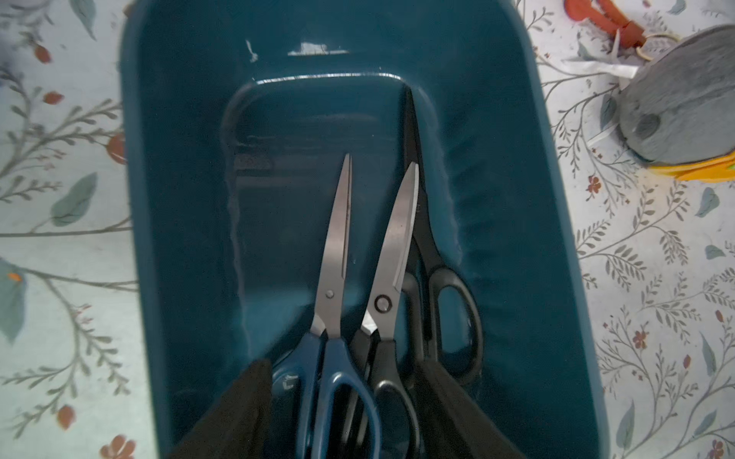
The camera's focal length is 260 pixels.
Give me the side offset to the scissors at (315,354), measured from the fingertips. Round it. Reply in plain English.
Taken left-right from the claw, the scissors at (315,354) are located 2 centimetres left.
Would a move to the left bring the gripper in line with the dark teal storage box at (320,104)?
Yes
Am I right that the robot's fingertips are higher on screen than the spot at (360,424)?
Yes.
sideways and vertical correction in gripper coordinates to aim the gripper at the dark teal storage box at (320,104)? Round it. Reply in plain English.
To line the gripper up with the dark teal storage box at (320,104) in its own frame, it should move 2 centimetres left and 8 centimetres up.
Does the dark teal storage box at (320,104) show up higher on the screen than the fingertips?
Yes.
